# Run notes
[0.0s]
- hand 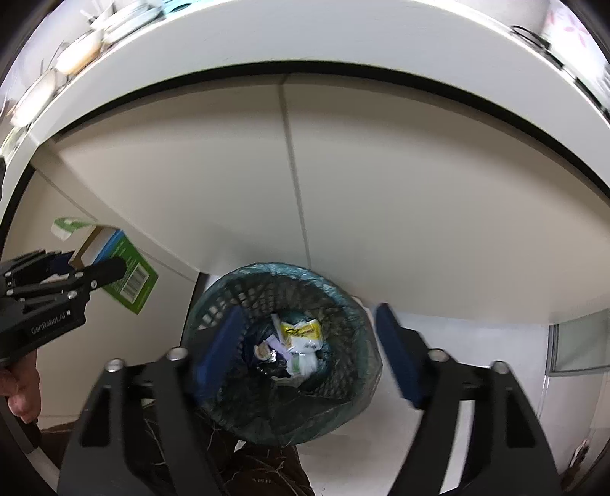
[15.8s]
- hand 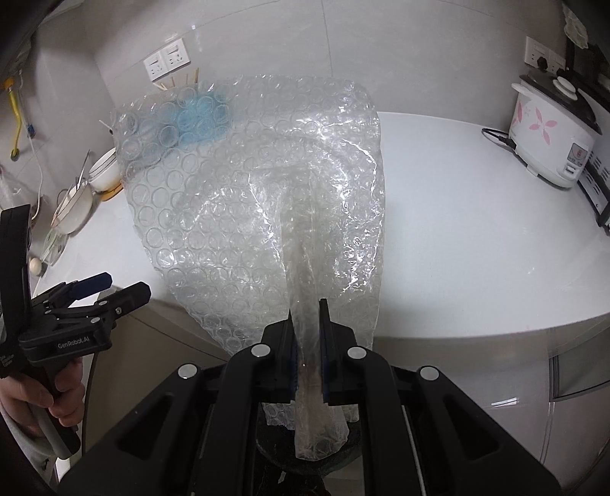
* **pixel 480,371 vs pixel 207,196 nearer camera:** pixel 207,196
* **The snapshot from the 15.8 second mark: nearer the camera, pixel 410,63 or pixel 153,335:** pixel 153,335
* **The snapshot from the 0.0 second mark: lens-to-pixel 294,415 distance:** 28.0 cm
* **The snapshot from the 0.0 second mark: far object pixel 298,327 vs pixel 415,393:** pixel 298,327
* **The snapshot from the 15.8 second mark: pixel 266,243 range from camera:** 13.8 cm
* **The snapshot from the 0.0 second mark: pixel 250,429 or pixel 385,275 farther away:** pixel 385,275
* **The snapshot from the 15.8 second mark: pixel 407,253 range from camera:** 27.8 cm
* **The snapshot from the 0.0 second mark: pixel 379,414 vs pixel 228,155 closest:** pixel 228,155
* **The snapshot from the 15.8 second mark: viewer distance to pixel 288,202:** 14.3 cm
